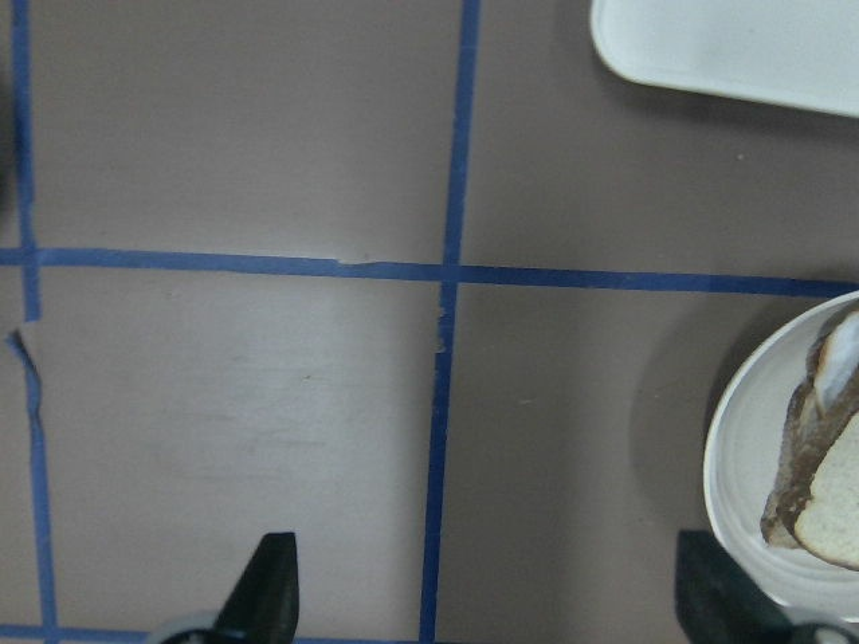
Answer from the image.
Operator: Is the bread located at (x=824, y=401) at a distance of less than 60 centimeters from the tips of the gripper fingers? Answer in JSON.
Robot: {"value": true}
